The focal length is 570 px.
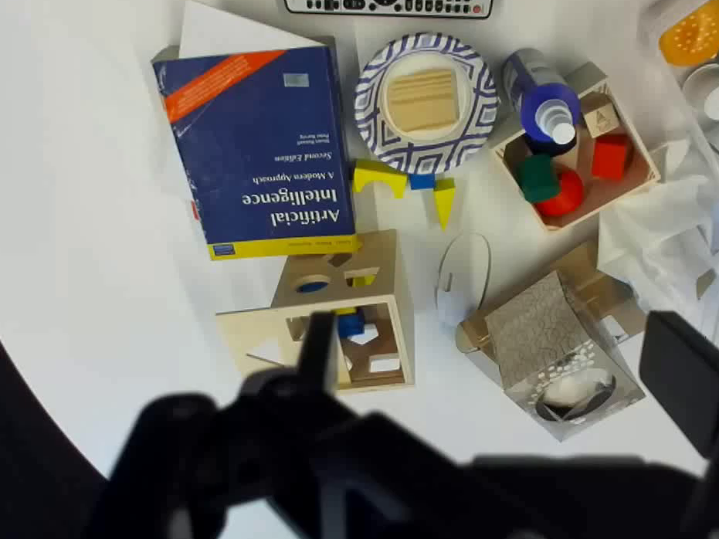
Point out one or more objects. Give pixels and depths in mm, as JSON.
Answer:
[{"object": "patterned plate", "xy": [377, 127], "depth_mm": 628}, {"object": "wooden shape-sorter crate", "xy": [346, 275], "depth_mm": 650}]

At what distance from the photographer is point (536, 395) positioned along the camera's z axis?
2.019 feet

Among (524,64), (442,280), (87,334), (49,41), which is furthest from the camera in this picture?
(87,334)

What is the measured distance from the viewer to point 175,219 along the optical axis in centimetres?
74.7

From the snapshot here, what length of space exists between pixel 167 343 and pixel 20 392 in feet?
4.642

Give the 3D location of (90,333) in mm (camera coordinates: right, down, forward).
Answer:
(-405, 97, 873)

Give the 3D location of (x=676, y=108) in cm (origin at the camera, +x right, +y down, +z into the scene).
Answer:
(33.8, -17.2, 59.1)

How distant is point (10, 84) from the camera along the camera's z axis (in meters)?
0.662

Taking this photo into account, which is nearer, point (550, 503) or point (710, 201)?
point (550, 503)

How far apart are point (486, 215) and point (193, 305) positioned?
0.433m

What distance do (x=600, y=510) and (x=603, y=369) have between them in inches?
22.19

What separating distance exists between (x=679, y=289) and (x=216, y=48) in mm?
573

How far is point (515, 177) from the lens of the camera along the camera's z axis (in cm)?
64.9

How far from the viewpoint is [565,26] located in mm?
583

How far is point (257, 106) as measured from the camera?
603mm

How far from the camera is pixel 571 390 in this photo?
0.621 meters

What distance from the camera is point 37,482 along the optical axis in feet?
7.320
